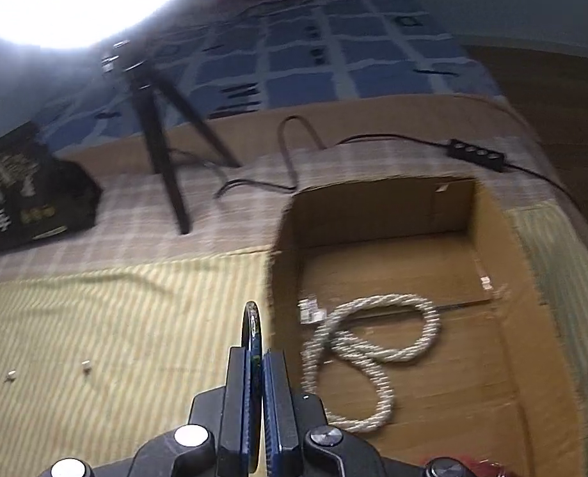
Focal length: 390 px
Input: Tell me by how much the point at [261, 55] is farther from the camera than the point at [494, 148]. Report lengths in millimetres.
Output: 338
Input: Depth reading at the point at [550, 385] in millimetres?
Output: 199
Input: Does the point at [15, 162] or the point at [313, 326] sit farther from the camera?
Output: point at [15, 162]
